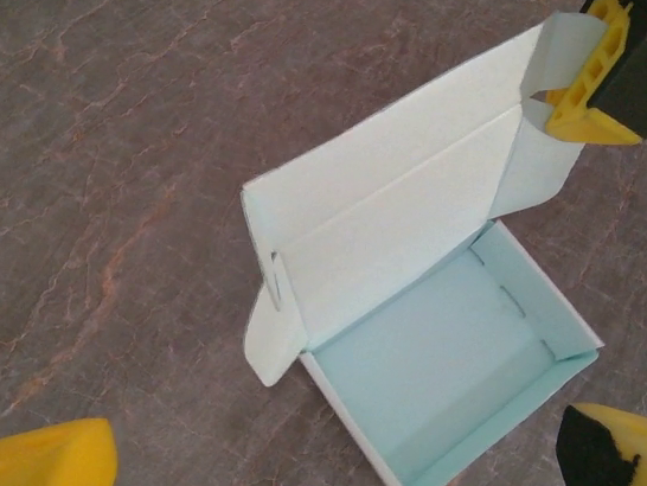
> what depth is the point at 321,81 at
Report lengths in inches.
about 15.1 inches
> how far away is the point at 606,27 from the camera in this shot
Report lengths in inches.
about 7.5 inches
> Compute the depth of the point at 589,217 in camera coordinates. Report lengths in inches.
about 14.0 inches
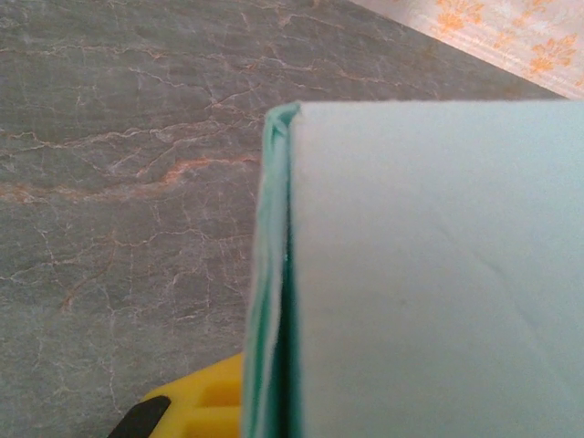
> what depth is the point at 271,76 at
Report lengths in inches.
about 10.9 inches
> how far away is the point at 99,371 from the camera in this shot
Report lengths in inches.
about 5.8 inches
> Compute the depth of the point at 213,233 in camera coordinates. Report lengths in inches.
about 7.8 inches
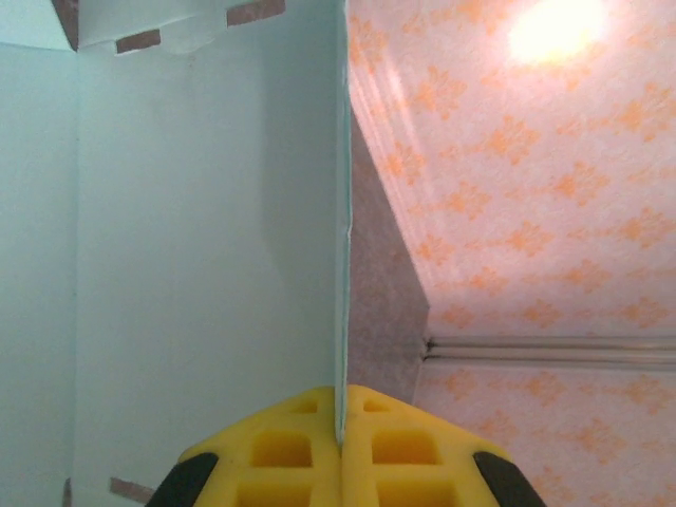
> what depth is the point at 116,421 at
Report lengths in inches.
about 5.6 inches
> how far away is the point at 355,375 from the camera in this shot
Report lengths in inches.
about 16.6 inches
> Compute the depth of the point at 125,50 in camera coordinates. Report lengths in inches.
about 5.5 inches
